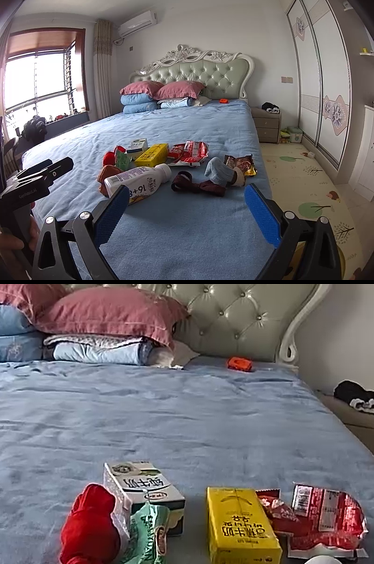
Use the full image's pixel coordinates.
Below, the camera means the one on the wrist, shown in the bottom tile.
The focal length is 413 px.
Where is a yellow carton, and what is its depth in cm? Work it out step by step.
Pixel: (239, 536)
Edges: (207, 539), (276, 537)
Span in pixels = √((276 - 207)² + (539 - 537)²) = 69 px
Physical span ≈ 5.4 cm
Distance = focal length × physical span / span in pixels = 413 × 5.4 / 69 = 32.3 cm
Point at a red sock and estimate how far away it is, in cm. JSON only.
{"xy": [87, 538], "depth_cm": 28.6}
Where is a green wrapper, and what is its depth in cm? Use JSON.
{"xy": [142, 558], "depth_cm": 28.2}
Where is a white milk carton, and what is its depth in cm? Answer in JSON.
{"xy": [142, 489], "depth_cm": 37.8}
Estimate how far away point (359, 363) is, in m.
2.071
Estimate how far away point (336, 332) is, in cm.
203.3
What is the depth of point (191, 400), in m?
1.024
